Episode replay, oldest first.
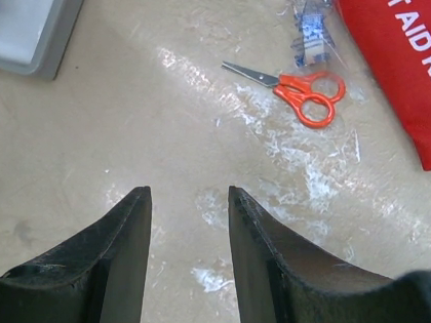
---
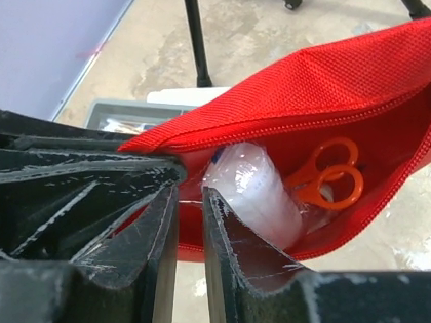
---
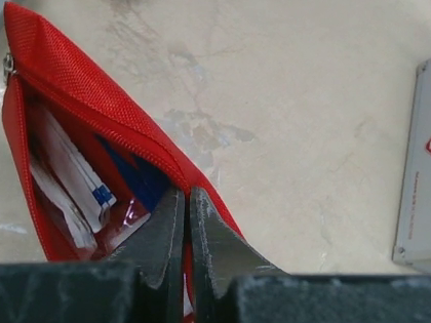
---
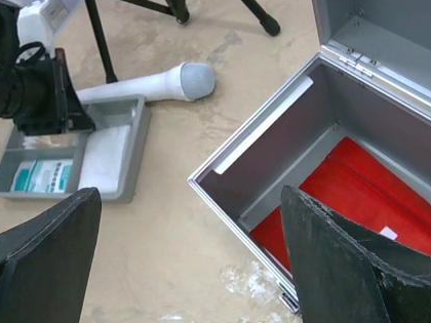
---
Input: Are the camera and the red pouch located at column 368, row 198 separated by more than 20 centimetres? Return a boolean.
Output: True
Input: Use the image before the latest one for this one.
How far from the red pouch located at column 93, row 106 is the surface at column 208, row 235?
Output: Just about 7.1 centimetres.
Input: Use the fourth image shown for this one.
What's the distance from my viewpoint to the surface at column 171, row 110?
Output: Roughly 53.2 centimetres from the viewpoint.
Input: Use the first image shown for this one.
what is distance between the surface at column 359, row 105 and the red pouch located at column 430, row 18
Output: My estimate is 6.8 centimetres.
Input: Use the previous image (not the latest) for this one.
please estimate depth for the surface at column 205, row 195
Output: That's 13.3 centimetres.
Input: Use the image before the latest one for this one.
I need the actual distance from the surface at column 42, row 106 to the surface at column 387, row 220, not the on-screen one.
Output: About 38.1 centimetres, straight-line.
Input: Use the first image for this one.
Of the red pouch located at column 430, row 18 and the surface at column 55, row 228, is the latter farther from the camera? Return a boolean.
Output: True
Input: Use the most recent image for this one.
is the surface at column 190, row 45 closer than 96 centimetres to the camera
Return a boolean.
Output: True
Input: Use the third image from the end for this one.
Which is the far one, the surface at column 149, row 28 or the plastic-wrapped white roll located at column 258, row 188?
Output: The surface at column 149, row 28, it's more distant.
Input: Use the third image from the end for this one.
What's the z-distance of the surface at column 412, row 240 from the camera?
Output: It's about 35.2 centimetres away.
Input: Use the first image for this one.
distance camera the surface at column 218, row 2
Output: 31.6 centimetres from the camera.
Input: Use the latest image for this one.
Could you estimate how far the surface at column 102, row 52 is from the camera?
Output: It's about 53.5 centimetres away.
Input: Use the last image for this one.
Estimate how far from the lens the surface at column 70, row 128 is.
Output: Approximately 48.1 centimetres.
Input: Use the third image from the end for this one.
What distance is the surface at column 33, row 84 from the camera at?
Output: Maybe 61.5 centimetres.
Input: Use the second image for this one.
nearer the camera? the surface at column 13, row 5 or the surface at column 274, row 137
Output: It's the surface at column 274, row 137.
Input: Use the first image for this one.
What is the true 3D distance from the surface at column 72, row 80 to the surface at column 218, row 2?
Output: My estimate is 13.6 centimetres.
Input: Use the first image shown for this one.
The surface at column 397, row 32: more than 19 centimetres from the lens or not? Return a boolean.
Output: True
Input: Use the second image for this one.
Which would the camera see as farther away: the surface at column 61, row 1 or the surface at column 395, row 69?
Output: Looks like the surface at column 61, row 1.
